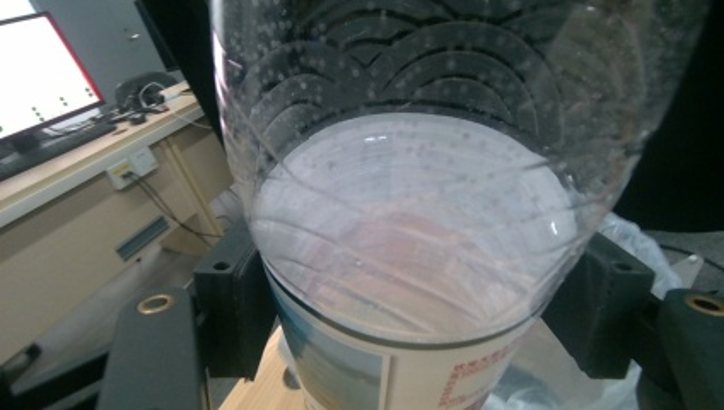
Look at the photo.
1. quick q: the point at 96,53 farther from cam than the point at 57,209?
Yes.
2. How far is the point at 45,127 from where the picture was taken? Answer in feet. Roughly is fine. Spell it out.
Five feet.
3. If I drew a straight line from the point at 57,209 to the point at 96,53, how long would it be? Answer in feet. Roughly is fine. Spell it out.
Seven feet.
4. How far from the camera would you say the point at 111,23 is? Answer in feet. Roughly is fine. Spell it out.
Nine feet.
